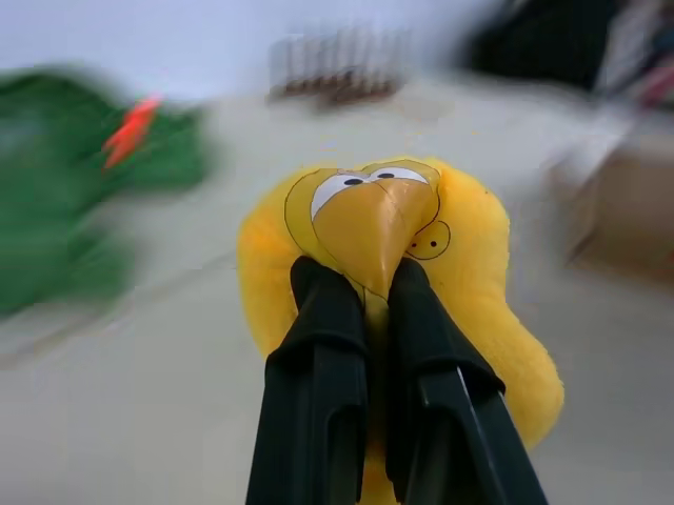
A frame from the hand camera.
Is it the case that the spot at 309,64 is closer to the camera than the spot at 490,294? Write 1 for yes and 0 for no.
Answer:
0
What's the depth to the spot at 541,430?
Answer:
3.7 inches.
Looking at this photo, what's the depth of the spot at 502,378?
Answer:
3.7 inches.
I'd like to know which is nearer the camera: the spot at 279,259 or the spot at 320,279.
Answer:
The spot at 320,279.
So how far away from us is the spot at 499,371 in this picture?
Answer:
3.7 inches.
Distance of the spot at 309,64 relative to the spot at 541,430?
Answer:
26.9 inches.
